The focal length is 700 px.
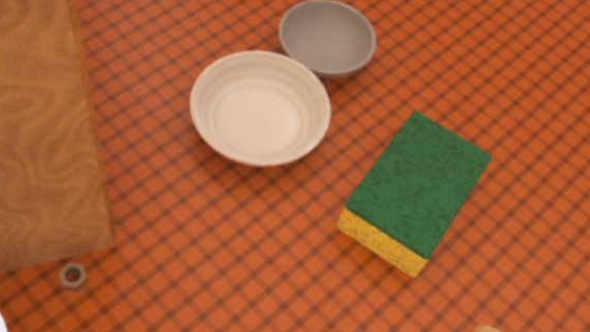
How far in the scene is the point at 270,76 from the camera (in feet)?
1.833

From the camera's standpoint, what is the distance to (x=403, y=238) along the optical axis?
470 mm

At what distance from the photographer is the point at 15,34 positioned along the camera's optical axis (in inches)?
11.29

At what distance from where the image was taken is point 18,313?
17.51 inches

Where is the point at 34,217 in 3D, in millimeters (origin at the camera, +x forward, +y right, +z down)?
(413, -154, 31)

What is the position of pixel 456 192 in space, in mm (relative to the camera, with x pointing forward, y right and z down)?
(495, 113, 19)

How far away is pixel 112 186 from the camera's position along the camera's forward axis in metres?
0.501

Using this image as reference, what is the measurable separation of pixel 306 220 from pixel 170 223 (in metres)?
0.097

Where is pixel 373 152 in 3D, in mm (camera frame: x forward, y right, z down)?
(548, 61, -10)

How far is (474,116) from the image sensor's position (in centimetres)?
58.0

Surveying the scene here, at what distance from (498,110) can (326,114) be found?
0.157 metres

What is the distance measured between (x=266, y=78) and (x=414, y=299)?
205 mm

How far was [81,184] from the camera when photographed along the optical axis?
398mm

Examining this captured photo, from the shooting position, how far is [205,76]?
53.3 cm

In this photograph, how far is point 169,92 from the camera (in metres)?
0.552
